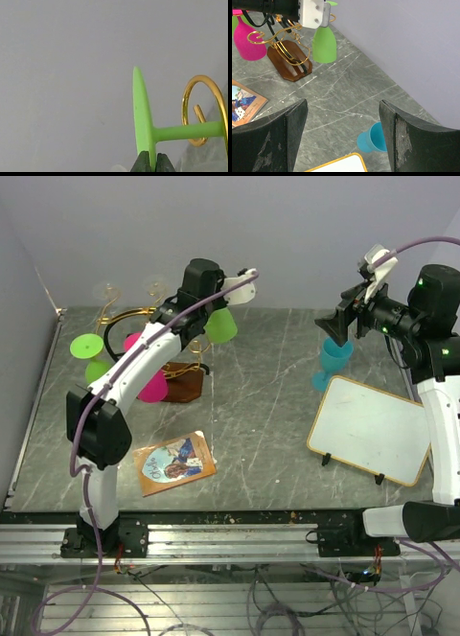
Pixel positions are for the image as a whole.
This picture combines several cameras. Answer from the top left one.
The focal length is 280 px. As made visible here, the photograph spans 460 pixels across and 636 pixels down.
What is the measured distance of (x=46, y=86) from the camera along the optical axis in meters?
0.398

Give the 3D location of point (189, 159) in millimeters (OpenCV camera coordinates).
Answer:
(158, 154, 572)

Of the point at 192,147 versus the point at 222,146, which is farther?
the point at 192,147

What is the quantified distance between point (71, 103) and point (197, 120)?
25.3cm

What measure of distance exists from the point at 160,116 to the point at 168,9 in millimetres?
197

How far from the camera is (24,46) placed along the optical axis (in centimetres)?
35.9

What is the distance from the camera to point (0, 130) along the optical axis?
41.6cm

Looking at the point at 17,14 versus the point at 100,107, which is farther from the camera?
the point at 100,107

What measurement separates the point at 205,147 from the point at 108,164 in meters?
0.192

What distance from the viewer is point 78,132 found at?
1.526ft

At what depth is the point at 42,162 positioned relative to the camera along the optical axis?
47.8cm

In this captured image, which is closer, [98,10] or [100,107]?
[98,10]

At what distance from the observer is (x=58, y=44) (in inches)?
14.54

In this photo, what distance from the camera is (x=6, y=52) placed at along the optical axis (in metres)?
0.356

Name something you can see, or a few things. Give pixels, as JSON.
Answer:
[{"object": "gold wire wine glass rack", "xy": [210, 114]}]

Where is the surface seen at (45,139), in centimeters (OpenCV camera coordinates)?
(-10.4, 8.4, 45.2)

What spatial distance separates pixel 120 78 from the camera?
0.428 metres

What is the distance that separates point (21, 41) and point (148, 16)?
15.9 centimetres
